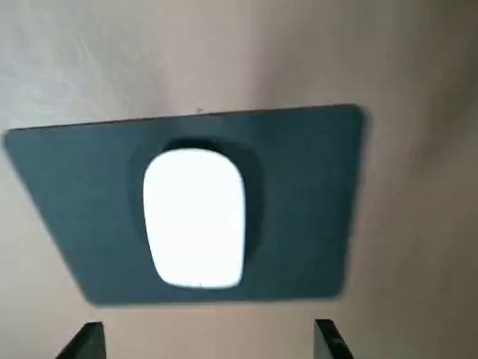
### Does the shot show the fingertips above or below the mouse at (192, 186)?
Below.

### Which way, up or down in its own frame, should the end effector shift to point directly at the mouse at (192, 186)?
Up.

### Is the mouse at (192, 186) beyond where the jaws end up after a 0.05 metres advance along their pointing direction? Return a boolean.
False

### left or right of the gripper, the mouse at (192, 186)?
Left.

